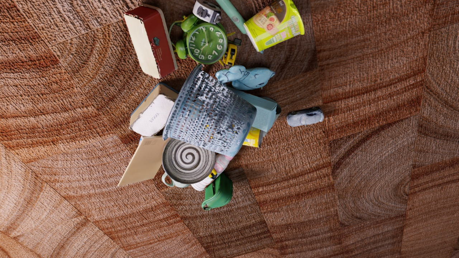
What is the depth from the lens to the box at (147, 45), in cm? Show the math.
Opposite edges: (140, 5), (164, 77)
Physical span across the view ~ 18.5 cm
Apparent span = sqrt((164 - 140)**2 + (77 - 5)**2) = 76 px
Focal length ~ 330 px
Distance = focal length * physical span / apparent span = 330 * 18.5 / 76 = 80.3 cm
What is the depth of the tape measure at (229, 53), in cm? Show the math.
Opposite edges: (230, 43), (225, 66)
Physical span across the view ~ 6.3 cm
Apparent span = sqrt((230 - 225)**2 + (66 - 43)**2) = 24 px
Distance = focal length * physical span / apparent span = 330 * 6.3 / 24 = 86.6 cm
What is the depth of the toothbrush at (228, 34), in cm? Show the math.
Opposite edges: (173, 23), (234, 34)
Physical span across the view ~ 16.1 cm
Apparent span = sqrt((234 - 173)**2 + (34 - 23)**2) = 62 px
Distance = focal length * physical span / apparent span = 330 * 16.1 / 62 = 85.7 cm
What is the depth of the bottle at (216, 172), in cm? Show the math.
Opposite edges: (226, 155), (196, 190)
Physical span across the view ~ 16.5 cm
Apparent span = sqrt((226 - 196)**2 + (190 - 155)**2) = 46 px
Distance = focal length * physical span / apparent span = 330 * 16.5 / 46 = 118.4 cm
